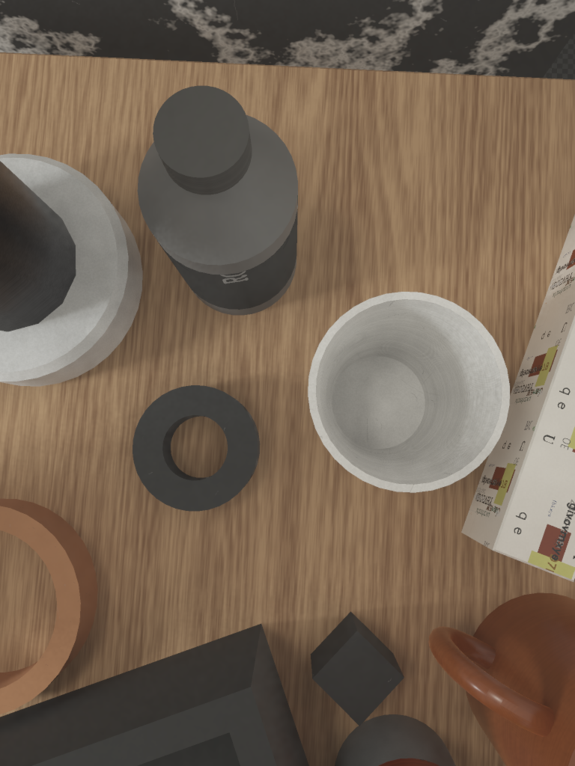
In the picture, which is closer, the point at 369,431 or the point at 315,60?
the point at 369,431

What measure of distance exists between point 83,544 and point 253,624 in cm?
9.6

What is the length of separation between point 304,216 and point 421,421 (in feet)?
0.414

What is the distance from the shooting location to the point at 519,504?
253mm

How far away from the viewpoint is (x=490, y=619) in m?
0.291

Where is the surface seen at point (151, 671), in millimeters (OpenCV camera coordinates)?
(-66, 139, 281)

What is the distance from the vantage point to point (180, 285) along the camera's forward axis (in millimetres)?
312

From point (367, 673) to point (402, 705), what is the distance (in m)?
0.045

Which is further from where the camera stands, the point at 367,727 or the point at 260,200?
the point at 367,727

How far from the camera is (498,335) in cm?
30.8

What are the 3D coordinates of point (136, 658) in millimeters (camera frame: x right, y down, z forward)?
(-76, 140, 295)

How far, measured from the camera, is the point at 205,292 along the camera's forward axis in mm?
271

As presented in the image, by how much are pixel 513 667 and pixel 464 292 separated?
0.180 m

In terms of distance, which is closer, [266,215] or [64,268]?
[266,215]

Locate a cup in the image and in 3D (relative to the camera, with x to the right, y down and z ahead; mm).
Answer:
(409, 392), at (63, 5, 302)

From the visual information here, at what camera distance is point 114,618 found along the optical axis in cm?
29.7

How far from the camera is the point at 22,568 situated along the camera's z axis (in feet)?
0.983

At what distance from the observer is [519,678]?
0.780ft
